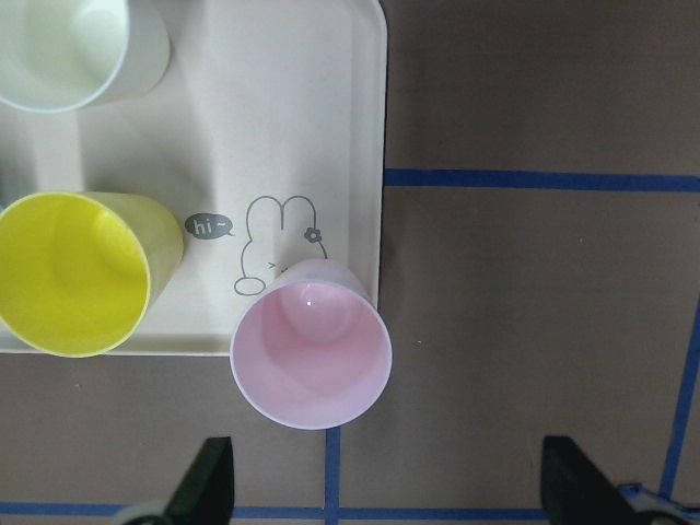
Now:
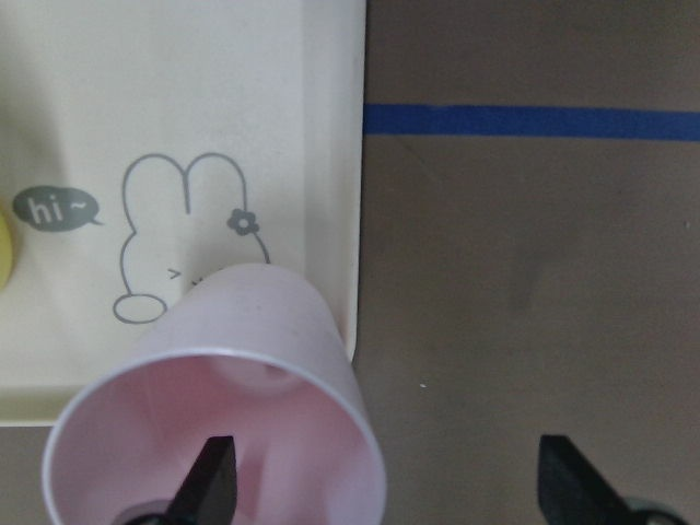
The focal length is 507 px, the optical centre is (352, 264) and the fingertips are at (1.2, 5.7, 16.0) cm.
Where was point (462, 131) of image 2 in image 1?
[440, 184]
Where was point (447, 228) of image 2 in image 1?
[431, 241]
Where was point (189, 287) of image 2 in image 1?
[279, 273]
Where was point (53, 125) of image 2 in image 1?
[212, 179]
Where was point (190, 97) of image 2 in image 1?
[288, 165]
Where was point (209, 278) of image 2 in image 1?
[291, 267]
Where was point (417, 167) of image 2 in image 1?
[413, 205]
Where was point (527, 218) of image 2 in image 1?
[480, 235]
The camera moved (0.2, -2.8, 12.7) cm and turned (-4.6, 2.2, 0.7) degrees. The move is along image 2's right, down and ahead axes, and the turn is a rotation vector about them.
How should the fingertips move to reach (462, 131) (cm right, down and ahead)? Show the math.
Match in image 1: (440, 184)
Lens distortion: small
With the camera's turn undone = (440, 184) rotated by (4.6, -2.2, -0.7) degrees = (420, 141)
Disparity in x = 420 - 462 = -42 px
Pixels from centre = 420 - 352 = 68 px
Depth = (focal length * move right - pixels from centre * move ahead) / disparity = (507 * 0.2 - 68 * 12.7) / (-42) = (101.4 - 863.6) / (-42) = -762.2 / (-42) = 18.1 cm
Right of the camera = (x - centre x) * depth / focal length = (462 - 352) * 18.1 / 507 = 3.9 cm
Down from the camera = (y - centre y) * depth / focal length = (131 - 264) * 18.1 / 507 = -4.7 cm
Offset = (right, down, depth) - fingertips = (3.9, -4.7, 18.1) - (1.2, 5.7, 16.0) = (2.7, -10.4, 2.1) cm
Is that point where the fingertips would close? no
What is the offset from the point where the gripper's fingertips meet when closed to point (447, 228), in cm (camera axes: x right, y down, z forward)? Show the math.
Match in image 1: (431, 241)
Lens distortion: small
With the camera's turn undone = (431, 241) rotated by (4.6, -2.2, -0.7) degrees = (411, 199)
Disparity in x = 411 - 447 = -36 px
Pixels from centre = 411 - 352 = 59 px
Depth = (focal length * move right - pixels from centre * move ahead) / disparity = (507 * 0.2 - 59 * 12.7) / (-36) = (101.4 - 749.3) / (-36) = -647.9 / (-36) = 18.0 cm
Right of the camera = (x - centre x) * depth / focal length = (447 - 352) * 18.0 / 507 = 3.4 cm
Down from the camera = (y - centre y) * depth / focal length = (228 - 264) * 18.0 / 507 = -1.3 cm
Offset = (right, down, depth) - fingertips = (3.4, -1.3, 18.0) - (1.2, 5.7, 16.0) = (2.2, -7.0, 2.0) cm
Is that point where the fingertips would close? no
